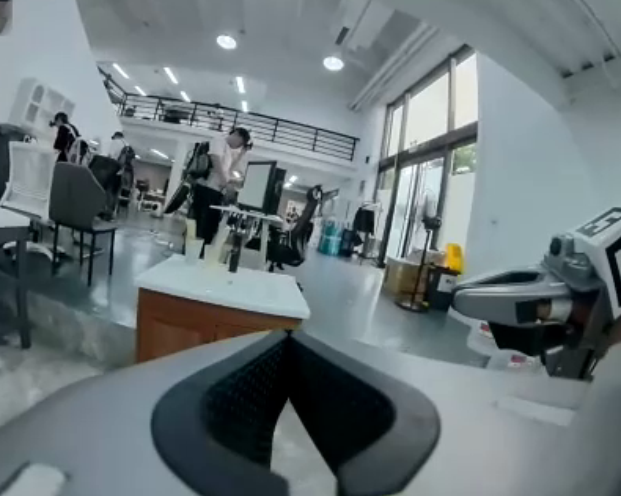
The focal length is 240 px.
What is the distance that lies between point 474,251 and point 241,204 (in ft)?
8.80

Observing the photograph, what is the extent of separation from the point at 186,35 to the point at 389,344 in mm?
8038

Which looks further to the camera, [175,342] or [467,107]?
[467,107]

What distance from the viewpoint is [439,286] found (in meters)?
2.77

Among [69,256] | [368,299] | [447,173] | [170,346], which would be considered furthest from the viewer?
[447,173]

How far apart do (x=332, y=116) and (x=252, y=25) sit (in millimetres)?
3267

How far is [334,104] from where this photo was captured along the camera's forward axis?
6147 millimetres

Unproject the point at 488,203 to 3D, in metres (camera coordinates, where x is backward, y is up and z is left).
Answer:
(-2.488, 0.477, -2.109)

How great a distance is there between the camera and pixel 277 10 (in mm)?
3779

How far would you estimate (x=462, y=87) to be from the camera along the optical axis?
3200mm

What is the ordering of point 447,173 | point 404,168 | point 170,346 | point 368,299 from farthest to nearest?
point 404,168, point 447,173, point 368,299, point 170,346

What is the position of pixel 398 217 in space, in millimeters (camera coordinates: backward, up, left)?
(-4846, 614, -1839)

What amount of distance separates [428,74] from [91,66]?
640.6 centimetres

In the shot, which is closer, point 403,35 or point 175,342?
point 175,342

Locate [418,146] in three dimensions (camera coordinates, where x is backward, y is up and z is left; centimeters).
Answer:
(-422.8, 191.8, -214.7)

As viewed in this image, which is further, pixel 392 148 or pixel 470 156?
pixel 392 148

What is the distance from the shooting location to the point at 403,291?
3146 mm

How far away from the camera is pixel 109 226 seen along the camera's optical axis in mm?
1390

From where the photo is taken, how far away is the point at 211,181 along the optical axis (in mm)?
2094

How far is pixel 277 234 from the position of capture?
80.52 inches

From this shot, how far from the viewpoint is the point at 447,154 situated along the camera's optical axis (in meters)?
3.53

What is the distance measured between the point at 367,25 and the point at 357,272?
4958 millimetres

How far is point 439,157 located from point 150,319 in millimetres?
4534
